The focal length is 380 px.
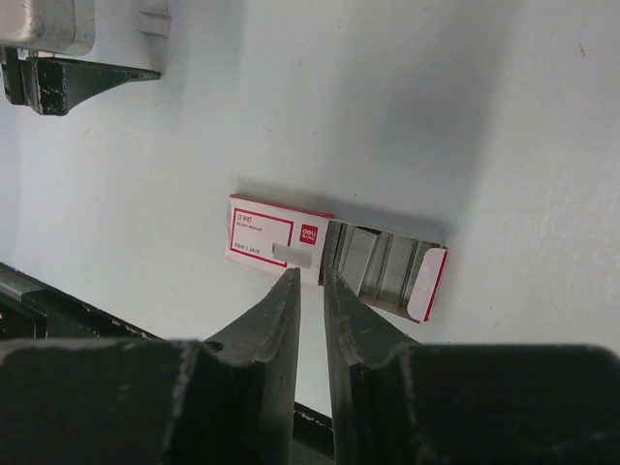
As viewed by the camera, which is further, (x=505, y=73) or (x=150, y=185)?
(x=150, y=185)

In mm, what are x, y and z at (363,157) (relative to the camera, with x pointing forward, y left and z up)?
(194, -25, 40)

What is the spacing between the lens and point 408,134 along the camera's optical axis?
7.20 inches

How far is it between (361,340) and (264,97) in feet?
0.581

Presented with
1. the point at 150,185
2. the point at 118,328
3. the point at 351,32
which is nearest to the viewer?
the point at 351,32

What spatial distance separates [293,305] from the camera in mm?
108

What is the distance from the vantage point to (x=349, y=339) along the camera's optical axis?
0.263ft

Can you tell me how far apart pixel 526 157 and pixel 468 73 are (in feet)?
0.150

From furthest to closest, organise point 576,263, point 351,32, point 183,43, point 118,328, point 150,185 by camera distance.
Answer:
point 118,328 → point 150,185 → point 183,43 → point 351,32 → point 576,263

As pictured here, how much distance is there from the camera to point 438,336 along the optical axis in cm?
18.6

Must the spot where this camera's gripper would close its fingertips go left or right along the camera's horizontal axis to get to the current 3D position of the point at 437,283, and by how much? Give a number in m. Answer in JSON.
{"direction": "right", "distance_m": 0.058}

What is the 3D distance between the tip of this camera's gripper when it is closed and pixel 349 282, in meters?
0.051

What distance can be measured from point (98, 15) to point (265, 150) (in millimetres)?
193

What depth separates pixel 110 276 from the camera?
0.301 meters

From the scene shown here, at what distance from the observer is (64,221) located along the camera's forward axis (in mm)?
327

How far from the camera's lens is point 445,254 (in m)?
0.173

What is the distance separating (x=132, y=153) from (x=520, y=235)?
259 mm

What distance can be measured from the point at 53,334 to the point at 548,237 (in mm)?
384

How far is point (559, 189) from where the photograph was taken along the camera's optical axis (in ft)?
0.513

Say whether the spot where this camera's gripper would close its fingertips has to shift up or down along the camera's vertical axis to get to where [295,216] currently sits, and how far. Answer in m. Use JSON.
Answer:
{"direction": "up", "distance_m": 0.027}

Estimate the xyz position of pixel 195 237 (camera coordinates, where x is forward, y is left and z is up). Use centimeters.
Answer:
(25.4, 8.0, -0.2)

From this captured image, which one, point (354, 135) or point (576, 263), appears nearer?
point (576, 263)

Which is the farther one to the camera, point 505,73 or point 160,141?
point 160,141

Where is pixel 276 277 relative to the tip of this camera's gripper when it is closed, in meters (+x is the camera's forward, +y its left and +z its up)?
(0.076, 0.021, -0.008)

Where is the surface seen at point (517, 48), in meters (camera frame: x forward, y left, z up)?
(0.159, -0.086, 0.079)

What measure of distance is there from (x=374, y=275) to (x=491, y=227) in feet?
0.196

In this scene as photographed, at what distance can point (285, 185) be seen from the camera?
21.7cm
